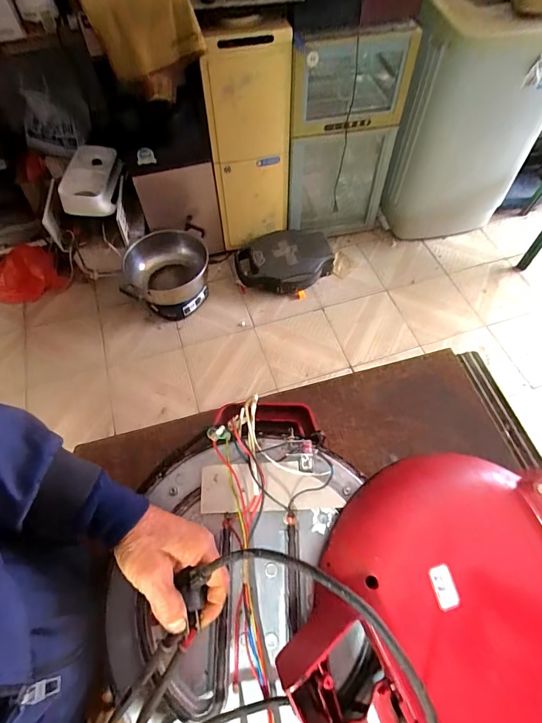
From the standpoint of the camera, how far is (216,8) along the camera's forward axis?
1.305 m

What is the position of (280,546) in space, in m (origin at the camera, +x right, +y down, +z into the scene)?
(0.011, 0.202, 0.441)

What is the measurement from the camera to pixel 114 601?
0.431 m

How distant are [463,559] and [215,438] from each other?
0.958 ft

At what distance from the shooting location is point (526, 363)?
1.613m

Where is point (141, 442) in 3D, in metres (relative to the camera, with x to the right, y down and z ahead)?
(-0.187, 0.117, 0.584)

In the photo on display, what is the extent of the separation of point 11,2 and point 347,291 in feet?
5.703

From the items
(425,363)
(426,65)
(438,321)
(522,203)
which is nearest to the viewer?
(425,363)

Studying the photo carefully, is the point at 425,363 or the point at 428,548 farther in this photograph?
the point at 425,363

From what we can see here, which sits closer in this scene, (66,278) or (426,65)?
(426,65)

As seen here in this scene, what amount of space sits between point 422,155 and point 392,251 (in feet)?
1.331

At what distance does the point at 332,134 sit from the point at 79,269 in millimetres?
1217

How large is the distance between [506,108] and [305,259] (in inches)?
35.97

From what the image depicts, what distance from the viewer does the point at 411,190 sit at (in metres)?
1.842

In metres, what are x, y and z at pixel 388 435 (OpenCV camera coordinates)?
(0.169, 0.106, 0.580)

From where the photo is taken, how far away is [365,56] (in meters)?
1.507

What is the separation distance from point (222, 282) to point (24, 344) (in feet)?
3.154

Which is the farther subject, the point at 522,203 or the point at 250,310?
the point at 522,203

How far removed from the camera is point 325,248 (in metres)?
1.753

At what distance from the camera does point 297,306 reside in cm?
176.0

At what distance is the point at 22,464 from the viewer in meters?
0.335

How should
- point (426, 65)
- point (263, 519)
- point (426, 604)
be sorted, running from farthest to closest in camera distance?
point (426, 65), point (263, 519), point (426, 604)

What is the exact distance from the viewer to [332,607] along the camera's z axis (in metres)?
0.381
